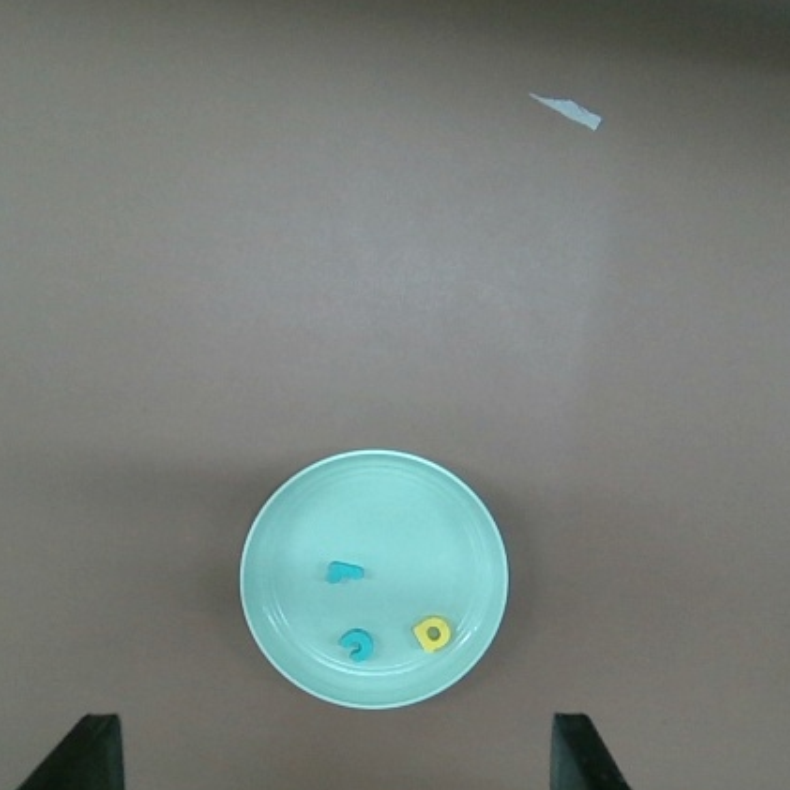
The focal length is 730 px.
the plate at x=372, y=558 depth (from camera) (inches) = 22.0
